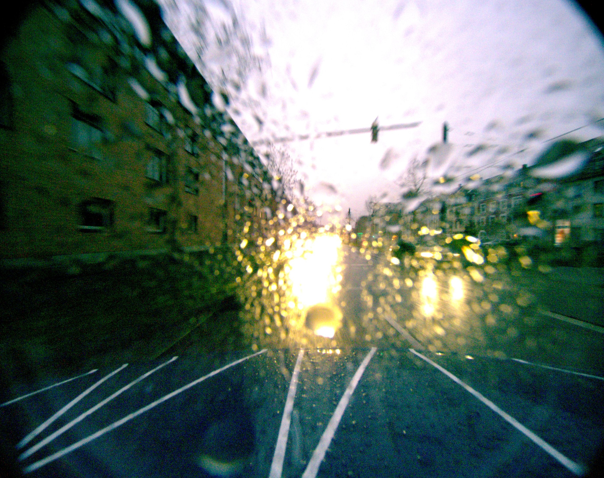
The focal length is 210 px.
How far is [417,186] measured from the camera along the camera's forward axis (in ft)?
56.0

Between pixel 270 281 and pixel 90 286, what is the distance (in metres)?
5.29

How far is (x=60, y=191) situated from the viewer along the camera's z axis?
328 inches

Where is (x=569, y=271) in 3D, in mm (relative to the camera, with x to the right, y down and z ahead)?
(10808, 1207, 8599)

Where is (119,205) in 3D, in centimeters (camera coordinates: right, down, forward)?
(-939, -186, 1086)

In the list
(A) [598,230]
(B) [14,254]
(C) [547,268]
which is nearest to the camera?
(B) [14,254]

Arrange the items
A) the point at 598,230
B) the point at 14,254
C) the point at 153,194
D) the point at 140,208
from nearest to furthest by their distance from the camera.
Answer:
the point at 14,254, the point at 140,208, the point at 153,194, the point at 598,230

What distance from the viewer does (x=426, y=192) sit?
1775cm

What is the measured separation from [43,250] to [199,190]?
1135 cm

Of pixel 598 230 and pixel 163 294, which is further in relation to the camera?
pixel 598 230

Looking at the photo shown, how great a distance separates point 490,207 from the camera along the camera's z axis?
161ft

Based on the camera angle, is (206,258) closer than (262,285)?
No

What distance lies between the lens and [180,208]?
15.5 m

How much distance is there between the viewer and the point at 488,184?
171 ft

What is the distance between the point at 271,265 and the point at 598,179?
4923 centimetres

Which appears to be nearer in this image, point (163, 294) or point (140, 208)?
point (163, 294)

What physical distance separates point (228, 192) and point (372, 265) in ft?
61.5

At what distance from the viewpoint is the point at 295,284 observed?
25.0 ft

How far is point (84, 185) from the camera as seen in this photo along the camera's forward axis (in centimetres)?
922

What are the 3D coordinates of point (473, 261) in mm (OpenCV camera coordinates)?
(9196, 1074, 11431)

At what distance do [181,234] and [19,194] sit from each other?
28.2 feet

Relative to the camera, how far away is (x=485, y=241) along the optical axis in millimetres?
36320

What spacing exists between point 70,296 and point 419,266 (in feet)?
40.9
